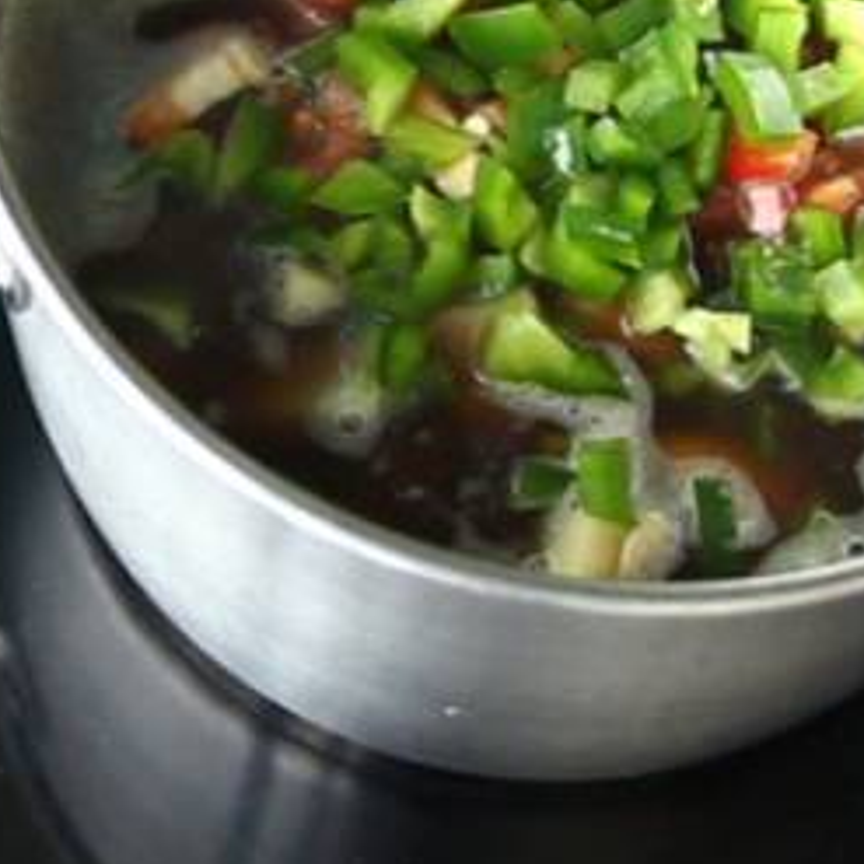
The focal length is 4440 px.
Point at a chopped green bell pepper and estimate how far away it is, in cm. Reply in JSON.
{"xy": [543, 355], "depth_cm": 68.8}
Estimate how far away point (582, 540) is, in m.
0.675
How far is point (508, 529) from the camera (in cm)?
67.9
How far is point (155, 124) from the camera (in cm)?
71.5
